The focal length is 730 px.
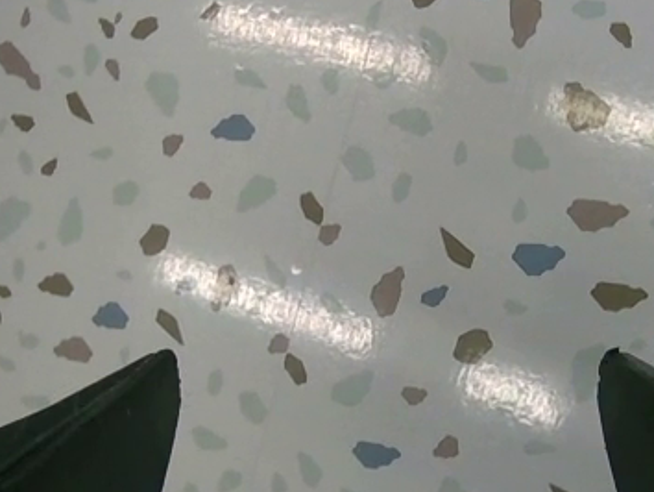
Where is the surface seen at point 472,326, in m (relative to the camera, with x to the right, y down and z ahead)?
(0.056, 0.031, 0.275)

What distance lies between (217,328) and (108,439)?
0.201 meters

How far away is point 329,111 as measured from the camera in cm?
29.3

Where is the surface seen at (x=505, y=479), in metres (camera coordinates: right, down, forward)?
(0.069, 0.090, 0.272)

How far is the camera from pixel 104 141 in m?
0.332

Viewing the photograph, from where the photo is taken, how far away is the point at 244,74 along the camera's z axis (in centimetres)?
30.6

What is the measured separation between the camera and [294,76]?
0.298 m

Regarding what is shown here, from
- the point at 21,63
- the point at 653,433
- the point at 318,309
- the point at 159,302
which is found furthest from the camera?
the point at 21,63

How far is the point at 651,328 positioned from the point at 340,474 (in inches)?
5.37

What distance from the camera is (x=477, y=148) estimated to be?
27.2 centimetres

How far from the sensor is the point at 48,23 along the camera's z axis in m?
0.341

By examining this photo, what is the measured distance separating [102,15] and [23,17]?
43mm

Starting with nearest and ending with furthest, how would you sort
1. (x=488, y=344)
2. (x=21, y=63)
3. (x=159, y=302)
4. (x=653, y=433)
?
(x=653, y=433) < (x=488, y=344) < (x=159, y=302) < (x=21, y=63)

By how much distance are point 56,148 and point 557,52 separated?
222mm

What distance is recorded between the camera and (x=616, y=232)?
255mm

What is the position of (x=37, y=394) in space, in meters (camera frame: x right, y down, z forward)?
(-0.136, 0.071, 0.352)

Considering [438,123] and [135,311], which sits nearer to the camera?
[438,123]

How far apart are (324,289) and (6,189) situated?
0.538 feet

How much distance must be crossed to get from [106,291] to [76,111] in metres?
0.081

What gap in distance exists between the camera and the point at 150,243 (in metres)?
0.326

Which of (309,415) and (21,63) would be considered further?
(21,63)

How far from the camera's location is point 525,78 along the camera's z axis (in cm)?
26.5

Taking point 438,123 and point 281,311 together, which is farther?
point 281,311
